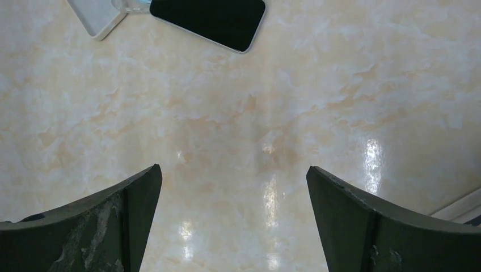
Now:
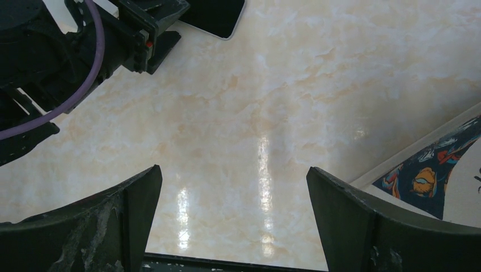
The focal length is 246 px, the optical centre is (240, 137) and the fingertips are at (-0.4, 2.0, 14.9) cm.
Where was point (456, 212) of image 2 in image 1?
out of view
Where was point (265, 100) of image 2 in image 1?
[290, 126]
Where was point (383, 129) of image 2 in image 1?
[442, 166]
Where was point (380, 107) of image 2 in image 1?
[437, 138]
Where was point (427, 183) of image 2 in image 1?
out of view
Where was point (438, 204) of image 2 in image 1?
out of view
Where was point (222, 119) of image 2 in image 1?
[237, 148]
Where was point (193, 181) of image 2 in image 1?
[202, 220]
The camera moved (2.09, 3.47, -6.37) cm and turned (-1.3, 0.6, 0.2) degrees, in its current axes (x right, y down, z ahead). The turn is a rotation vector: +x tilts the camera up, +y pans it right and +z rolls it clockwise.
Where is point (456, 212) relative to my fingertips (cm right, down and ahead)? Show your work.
Same point in image 1: out of view, so can't triangulate
Estimated depth ≈ 16.8 cm
Right of the camera ≈ 15.0 cm
Down from the camera ≈ 5.2 cm
Offset = (right, down, depth) − fingertips = (15.0, 5.2, 16.8) − (-0.4, 2.0, 14.9) = (15.4, 3.2, 1.9) cm
Between the fingers? no
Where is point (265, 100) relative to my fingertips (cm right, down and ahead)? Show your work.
Same point in image 1: (290, 126)
Lens distortion: small
With the camera's turn undone = (290, 126) rotated by (1.3, -0.6, -0.2) degrees = (287, 120)
Disparity in x = 287 − 265 = 22 px
Pixels from centre = 287 − 240 = 47 px
Depth = (focal length × move right − pixels from centre × move ahead) / disparity = (246 × 2.09 − 47 × (-6.37)) / 22 = (514.14 − (-299.39)) / 22 = 813.53 / 22 = 37.0 cm
Right of the camera = (x − centre x) × depth / focal length = (265 − 240) × 37.0 / 246 = 3.8 cm
Down from the camera = (y − centre y) × depth / focal length = (100 − 137) × 37.0 / 246 = -5.6 cm
Offset = (right, down, depth) − fingertips = (3.8, -5.6, 37.0) − (-0.4, 2.0, 14.9) = (4.2, -7.6, 22.1) cm
Between the fingers? no
